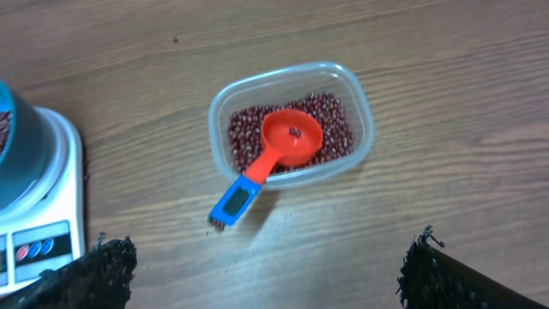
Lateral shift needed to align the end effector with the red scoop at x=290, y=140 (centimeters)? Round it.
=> Right: 2 cm
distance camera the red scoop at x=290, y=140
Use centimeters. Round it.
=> 31 cm
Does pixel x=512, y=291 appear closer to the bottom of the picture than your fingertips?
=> Yes
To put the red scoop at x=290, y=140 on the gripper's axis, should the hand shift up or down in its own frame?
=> Down
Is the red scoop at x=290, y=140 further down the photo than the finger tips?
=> No
